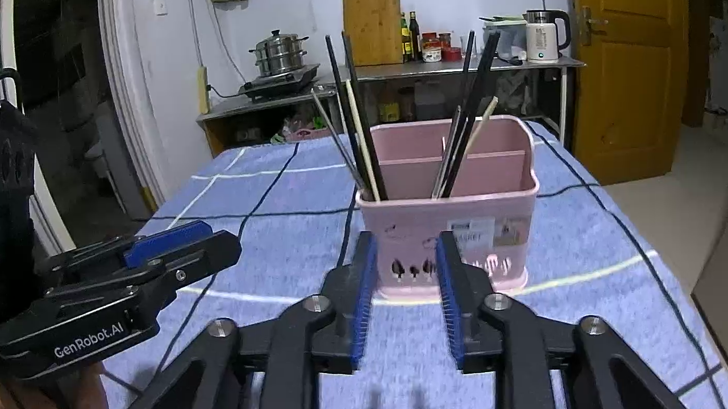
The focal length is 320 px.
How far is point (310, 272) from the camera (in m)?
0.330
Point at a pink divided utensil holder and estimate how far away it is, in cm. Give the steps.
Position in the image: (488, 211)
Edges: (362, 215), (535, 201)
Size in the image = √((535 - 362)² + (215 - 201)²) = 174 px
Actual size ≈ 13.6 cm
Depth = focal length × actual size / size in the image = 320 × 13.6 / 174 = 25.0 cm
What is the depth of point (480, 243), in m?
0.254
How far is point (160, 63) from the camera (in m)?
1.067
